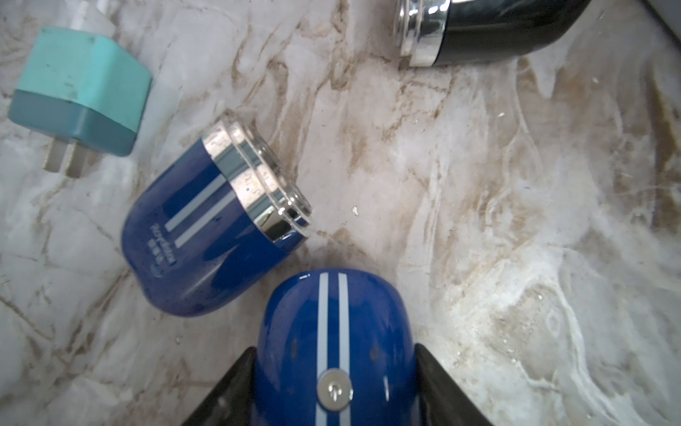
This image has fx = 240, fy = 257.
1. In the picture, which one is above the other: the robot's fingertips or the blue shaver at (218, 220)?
The blue shaver at (218, 220).
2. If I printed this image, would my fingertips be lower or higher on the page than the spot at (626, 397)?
Higher.
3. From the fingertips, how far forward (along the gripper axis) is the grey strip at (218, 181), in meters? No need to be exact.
0.02 meters.
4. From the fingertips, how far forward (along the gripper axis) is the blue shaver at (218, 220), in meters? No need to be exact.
0.01 meters.
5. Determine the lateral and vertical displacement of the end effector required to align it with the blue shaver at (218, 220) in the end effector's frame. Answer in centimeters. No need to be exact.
Left 4 centimeters; up 5 centimeters.
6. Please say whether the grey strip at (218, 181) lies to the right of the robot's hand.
No.
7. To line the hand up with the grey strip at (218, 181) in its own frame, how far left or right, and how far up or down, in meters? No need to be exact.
Left 0.04 meters; up 0.06 meters.
